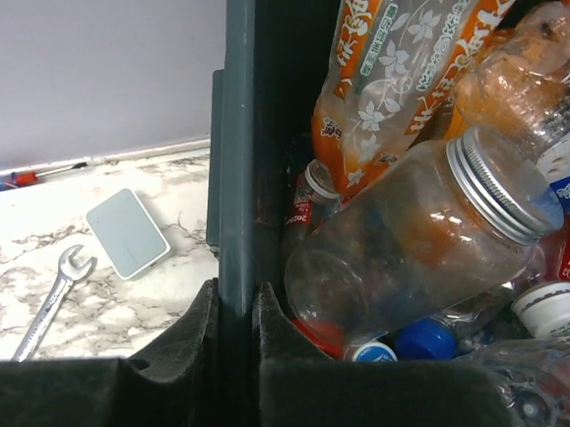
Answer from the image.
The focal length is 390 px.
Input: So in this shot, is the orange label at (351, 19) right or left of the lid at (503, 184)?
Output: left
Input: To get to the cap at (542, 307), must the bottle at (446, 228) move right or left in the picture?
Output: right
Input: Is the bottle at (446, 228) narrow enough for gripper fingers that max out at 3 centimeters? True or false?
Output: false
Input: The orange label at (351, 19) is the goal: which vertical direction on screen gets the bottle at (446, 228) there?
Output: up
Input: To bring the cap at (542, 307) over to the lid at (503, 184), does the robot need to move it down or up in the image?
Output: up
